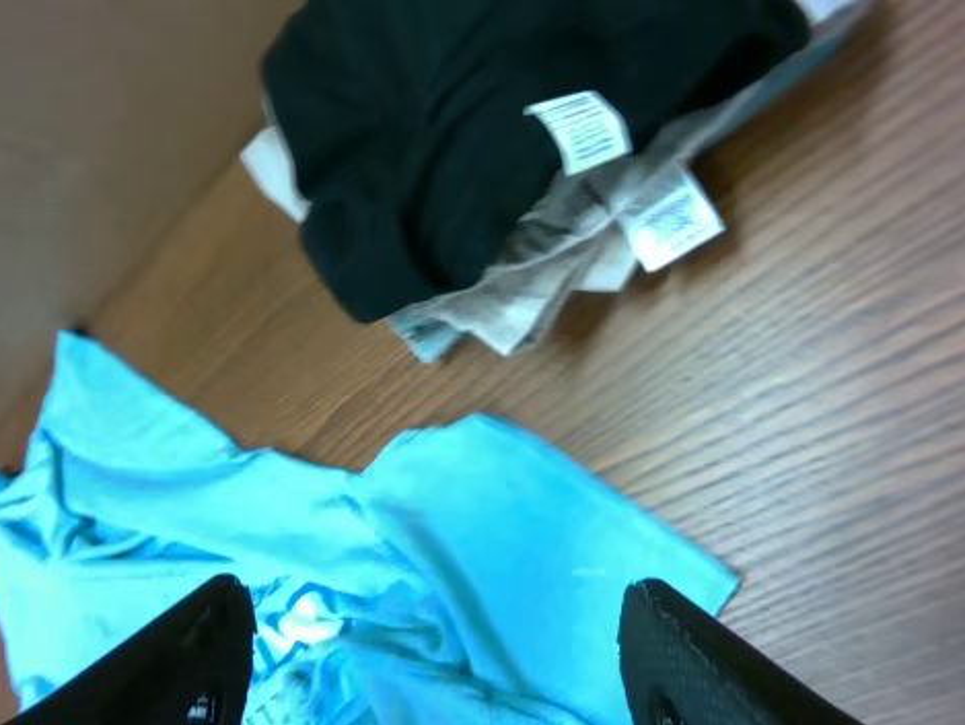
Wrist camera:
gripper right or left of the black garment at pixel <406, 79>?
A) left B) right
B)

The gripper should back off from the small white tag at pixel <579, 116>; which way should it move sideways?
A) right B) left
B)

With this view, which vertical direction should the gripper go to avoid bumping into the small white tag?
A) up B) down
B)

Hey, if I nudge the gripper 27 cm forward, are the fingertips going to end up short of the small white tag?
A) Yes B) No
B)

